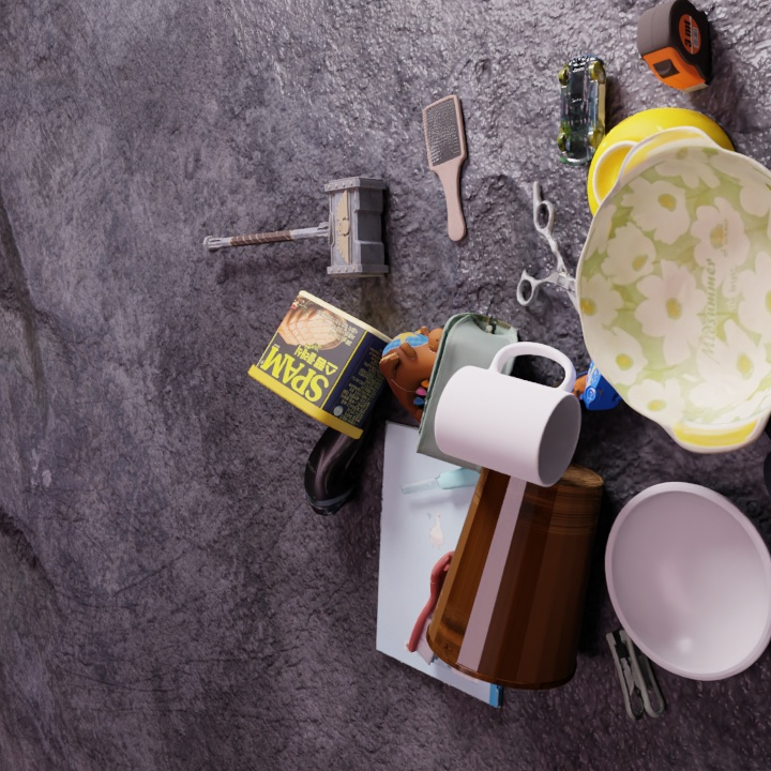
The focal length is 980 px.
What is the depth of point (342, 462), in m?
1.026
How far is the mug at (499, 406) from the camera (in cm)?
77.2
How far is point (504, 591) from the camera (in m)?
0.767
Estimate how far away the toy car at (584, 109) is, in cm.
80.6
